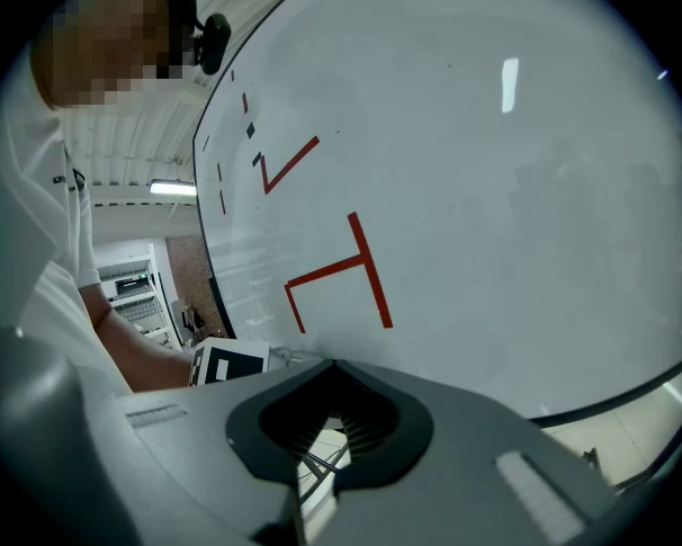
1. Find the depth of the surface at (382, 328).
17.4 centimetres, roughly.
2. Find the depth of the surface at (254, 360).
13.9 centimetres, roughly.
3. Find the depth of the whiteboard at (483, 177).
9.6 centimetres, roughly.
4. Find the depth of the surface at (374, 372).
8.5 centimetres, roughly.
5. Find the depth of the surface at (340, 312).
20.1 centimetres, roughly.
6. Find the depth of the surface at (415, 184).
12.5 centimetres, roughly.
